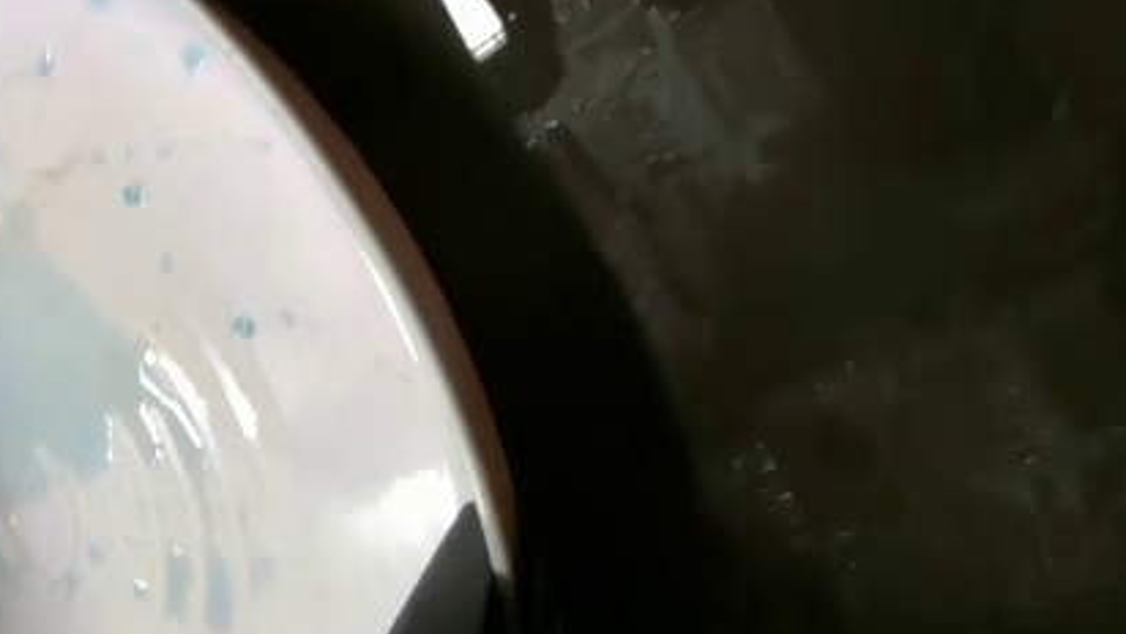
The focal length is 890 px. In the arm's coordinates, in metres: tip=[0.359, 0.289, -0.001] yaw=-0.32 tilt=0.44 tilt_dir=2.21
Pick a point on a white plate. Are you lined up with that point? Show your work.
White plate: at (64, 359)
Where the gripper would land: (531, 521)
Gap right in the image ~ -0.069 m
Gap up in the image ~ 0.010 m
Image right, in the arm's axes = (cos(yaw), sin(yaw)) = (cos(-0.32), sin(-0.32)) = (0.949, -0.315)
Image up, in the arm's axes = (-sin(yaw), cos(yaw)) = (0.315, 0.949)
Move = gap right * image right + gap up * image up = -0.069 * (0.949, -0.315) + 0.010 * (0.315, 0.949) = (-0.062, 0.031) m
New position = tip + move = (0.359, 0.289) + (-0.062, 0.031) = (0.297, 0.320) m
Distance to move = sqrt((-0.062)**2 + 0.031**2) = 0.069 m
Lined up (within 0.02 m)? 0.069 >= 0.02, so no
